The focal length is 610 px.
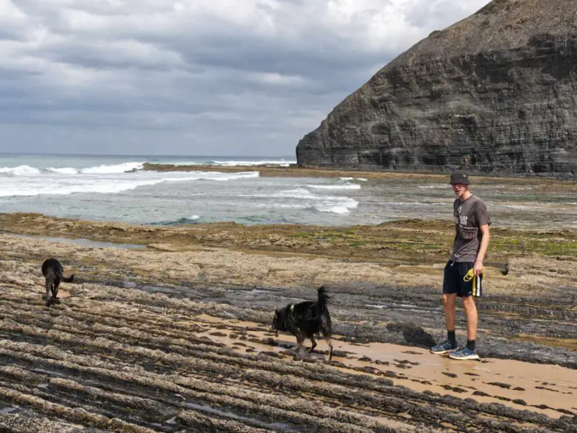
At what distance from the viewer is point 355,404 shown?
18.2ft

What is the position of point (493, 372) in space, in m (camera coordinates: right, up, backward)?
(2.22, -1.69, -6.69)

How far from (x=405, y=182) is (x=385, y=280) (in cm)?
5026

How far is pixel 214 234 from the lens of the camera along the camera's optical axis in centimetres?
1908

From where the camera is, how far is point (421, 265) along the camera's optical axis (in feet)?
46.7

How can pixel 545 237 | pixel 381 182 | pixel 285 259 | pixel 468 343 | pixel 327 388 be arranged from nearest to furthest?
pixel 327 388
pixel 468 343
pixel 285 259
pixel 545 237
pixel 381 182

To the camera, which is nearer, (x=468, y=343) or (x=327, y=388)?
(x=327, y=388)

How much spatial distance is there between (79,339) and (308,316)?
2713 mm

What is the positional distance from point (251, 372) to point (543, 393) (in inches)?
113

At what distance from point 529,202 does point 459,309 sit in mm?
29249

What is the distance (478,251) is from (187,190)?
39.9 m

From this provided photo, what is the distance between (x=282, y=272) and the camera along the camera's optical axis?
12.6 metres

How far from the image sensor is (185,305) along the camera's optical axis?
368 inches

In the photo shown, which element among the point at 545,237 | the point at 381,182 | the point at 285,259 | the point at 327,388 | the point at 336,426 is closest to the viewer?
the point at 336,426

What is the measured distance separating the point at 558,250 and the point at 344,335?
1063 cm

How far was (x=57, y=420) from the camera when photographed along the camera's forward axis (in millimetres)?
4919

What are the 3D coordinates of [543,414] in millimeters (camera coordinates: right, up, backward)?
(2231, -1733, -5430)

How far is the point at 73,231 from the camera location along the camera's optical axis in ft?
64.6

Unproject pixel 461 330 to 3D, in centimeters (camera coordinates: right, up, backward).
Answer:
(236, -156, -842)

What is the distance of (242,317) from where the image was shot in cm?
887

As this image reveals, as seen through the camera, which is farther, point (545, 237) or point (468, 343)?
point (545, 237)

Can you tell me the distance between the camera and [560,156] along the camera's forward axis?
2942 inches

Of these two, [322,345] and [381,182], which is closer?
[322,345]
